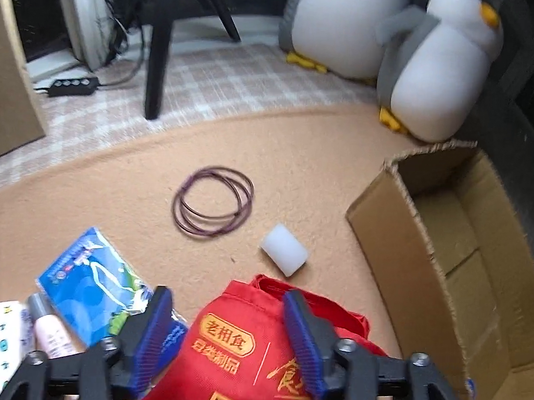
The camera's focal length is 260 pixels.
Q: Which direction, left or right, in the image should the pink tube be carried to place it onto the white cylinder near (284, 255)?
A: right
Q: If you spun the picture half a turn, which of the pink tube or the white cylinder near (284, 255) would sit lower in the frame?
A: the white cylinder
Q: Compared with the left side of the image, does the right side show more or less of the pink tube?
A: less
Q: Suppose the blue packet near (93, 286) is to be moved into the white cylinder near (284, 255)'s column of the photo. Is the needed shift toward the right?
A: yes
